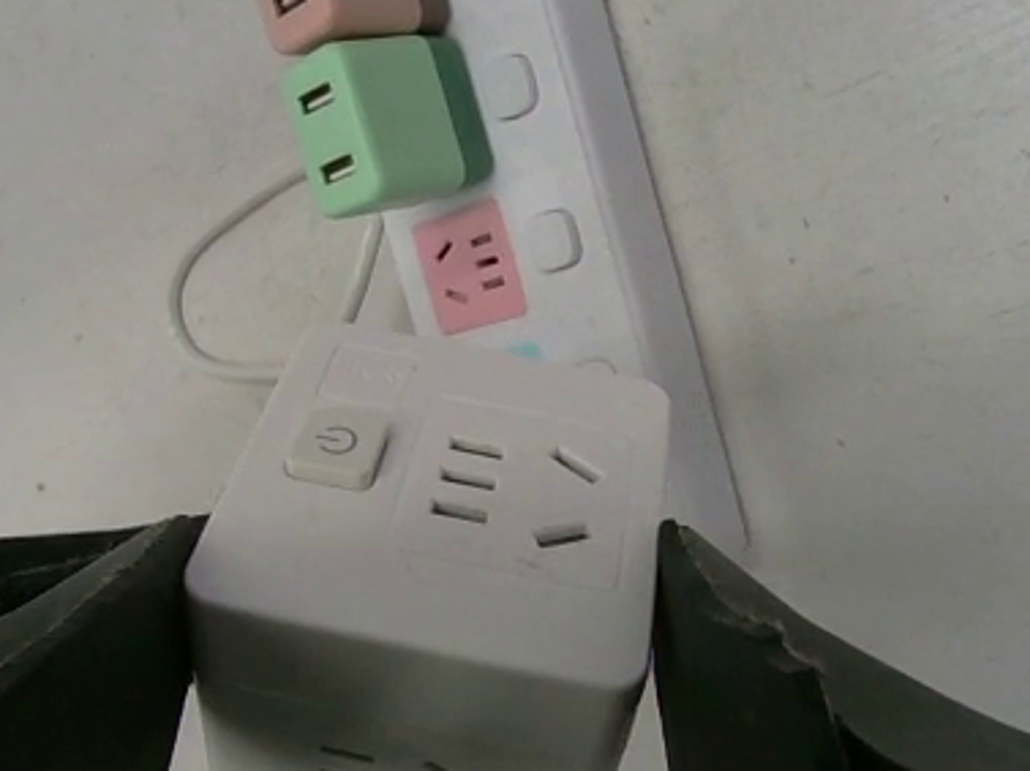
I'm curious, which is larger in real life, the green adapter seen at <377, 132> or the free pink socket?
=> green adapter
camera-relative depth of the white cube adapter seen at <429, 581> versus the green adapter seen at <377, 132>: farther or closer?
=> closer
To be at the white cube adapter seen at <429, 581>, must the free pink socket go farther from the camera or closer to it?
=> closer
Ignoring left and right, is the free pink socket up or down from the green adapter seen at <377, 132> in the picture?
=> down
